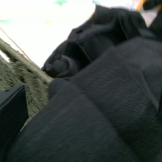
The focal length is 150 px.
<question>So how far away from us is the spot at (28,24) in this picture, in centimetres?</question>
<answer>36.0</answer>
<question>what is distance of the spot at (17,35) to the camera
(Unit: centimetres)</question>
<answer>33.2</answer>
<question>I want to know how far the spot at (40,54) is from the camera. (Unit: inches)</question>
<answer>12.0</answer>
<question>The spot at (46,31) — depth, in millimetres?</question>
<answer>353</answer>
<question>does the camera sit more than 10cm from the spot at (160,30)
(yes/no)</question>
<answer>Yes.</answer>
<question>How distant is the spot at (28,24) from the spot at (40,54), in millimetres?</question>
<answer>110</answer>
